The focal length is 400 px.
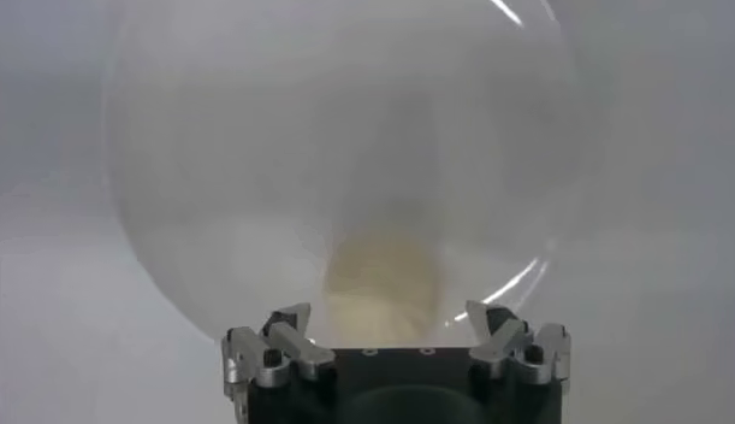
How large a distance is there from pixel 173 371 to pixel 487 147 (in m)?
0.273

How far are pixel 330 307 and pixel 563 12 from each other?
27.3 centimetres

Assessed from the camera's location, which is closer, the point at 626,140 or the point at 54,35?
the point at 54,35

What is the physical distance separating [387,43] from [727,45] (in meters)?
0.267

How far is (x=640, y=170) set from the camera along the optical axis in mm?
307

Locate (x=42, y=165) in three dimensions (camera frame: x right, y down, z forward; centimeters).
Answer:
(-21.0, -3.0, 25.7)

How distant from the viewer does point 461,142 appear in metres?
0.281

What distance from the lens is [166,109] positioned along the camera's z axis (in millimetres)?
254

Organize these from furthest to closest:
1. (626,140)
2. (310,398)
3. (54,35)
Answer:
(626,140) → (54,35) → (310,398)

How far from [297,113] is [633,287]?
0.976 ft

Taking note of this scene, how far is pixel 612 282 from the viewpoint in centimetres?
31.5

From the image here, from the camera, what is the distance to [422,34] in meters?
0.270

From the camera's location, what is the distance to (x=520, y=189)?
28.7cm

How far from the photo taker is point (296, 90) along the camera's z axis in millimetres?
267

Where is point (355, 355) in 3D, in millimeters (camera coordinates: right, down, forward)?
(-5, 58, 159)

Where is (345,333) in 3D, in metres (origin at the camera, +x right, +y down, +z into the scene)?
(-0.015, 0.087, 0.285)

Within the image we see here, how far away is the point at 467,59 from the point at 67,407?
1.202ft

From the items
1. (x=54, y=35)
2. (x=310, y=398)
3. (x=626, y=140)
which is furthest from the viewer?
(x=626, y=140)

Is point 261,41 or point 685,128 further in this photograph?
point 685,128

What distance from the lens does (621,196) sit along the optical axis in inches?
12.11

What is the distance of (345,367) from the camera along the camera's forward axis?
152mm

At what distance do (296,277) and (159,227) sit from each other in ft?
0.316

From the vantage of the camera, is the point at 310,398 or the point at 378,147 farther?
the point at 378,147
